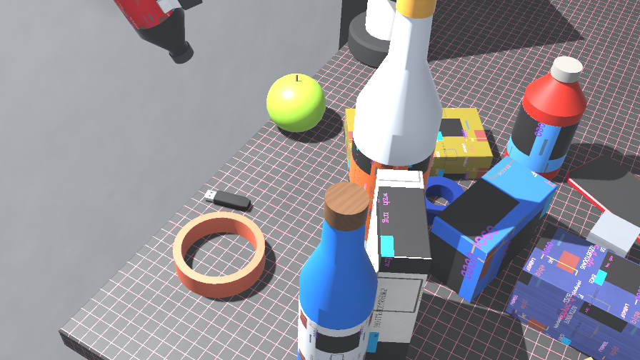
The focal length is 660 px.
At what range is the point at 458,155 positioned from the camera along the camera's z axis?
758mm

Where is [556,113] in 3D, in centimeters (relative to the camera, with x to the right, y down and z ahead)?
(25.5, -7.2, 71.5)

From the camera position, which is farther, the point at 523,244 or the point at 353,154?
the point at 523,244

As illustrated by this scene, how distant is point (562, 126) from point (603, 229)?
12.0 cm

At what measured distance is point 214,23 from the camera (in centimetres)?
107.2

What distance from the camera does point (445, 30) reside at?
1.004m

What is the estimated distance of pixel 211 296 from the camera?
0.655 m

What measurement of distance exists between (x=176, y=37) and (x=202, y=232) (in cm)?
27.5

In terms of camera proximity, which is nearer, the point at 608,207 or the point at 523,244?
the point at 523,244

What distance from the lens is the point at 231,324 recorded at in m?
0.636

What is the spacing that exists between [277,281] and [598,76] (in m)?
0.568

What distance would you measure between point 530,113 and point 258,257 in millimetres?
338

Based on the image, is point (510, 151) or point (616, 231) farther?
point (510, 151)

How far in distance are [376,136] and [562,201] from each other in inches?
12.33

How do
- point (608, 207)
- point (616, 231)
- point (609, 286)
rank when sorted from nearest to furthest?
1. point (609, 286)
2. point (616, 231)
3. point (608, 207)

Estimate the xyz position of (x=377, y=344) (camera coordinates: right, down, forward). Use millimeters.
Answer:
(50, 144, 582)

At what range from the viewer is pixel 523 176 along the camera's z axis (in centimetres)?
67.7

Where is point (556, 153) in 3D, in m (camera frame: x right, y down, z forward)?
(0.269, -0.030, 0.756)

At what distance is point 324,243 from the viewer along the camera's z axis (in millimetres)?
465

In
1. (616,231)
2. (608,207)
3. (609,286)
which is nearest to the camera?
(609,286)

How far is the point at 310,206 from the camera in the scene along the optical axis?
29.37 inches

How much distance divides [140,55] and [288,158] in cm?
29.9

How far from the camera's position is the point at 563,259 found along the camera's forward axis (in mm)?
616
